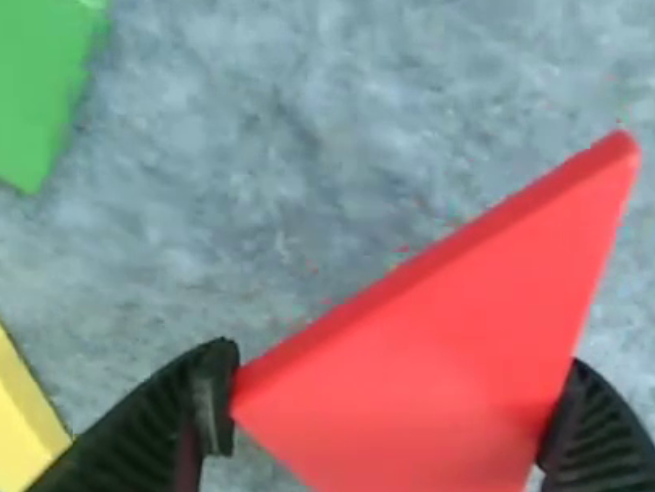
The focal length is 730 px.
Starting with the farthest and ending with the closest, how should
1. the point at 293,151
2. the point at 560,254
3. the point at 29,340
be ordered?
1. the point at 29,340
2. the point at 293,151
3. the point at 560,254

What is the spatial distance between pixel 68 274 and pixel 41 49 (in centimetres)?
4.5

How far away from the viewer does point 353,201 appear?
12.4cm

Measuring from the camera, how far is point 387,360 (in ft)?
0.352

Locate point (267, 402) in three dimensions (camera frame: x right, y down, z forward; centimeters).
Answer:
(-0.9, 2.3, 11.0)

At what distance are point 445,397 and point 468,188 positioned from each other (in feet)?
0.114

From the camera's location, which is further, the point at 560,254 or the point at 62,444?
the point at 62,444

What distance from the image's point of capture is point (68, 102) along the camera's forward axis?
110 mm

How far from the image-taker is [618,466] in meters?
0.093

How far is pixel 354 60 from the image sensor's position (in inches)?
4.42

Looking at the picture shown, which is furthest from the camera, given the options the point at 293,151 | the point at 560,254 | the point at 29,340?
the point at 29,340

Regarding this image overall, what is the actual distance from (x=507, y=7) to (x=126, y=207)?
71mm

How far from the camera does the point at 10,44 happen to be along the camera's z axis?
0.347 feet

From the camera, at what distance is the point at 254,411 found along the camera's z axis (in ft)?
0.363

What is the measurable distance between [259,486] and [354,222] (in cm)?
6.6

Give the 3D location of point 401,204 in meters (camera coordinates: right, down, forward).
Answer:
(0.013, -0.007, 0.124)

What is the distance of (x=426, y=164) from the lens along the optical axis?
12.0cm

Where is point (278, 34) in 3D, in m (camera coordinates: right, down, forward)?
(-0.007, -0.032, 0.111)

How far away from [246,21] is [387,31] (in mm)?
21

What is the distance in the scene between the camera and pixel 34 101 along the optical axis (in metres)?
0.110

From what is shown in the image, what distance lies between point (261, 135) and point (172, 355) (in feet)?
0.164

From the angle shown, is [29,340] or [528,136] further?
[29,340]
